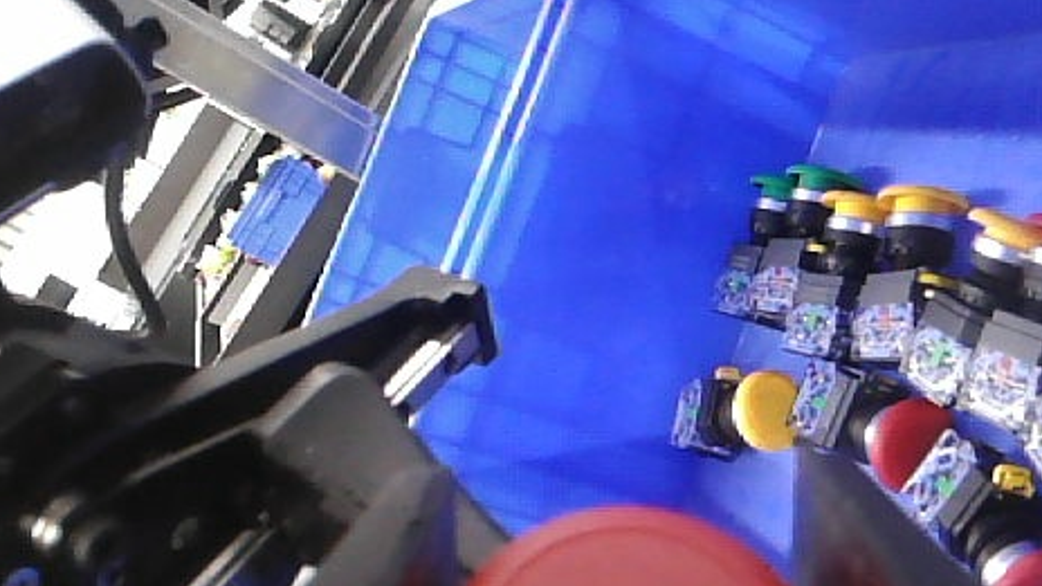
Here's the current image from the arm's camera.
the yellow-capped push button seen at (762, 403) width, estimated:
0.027 m
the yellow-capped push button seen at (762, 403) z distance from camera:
0.505 m
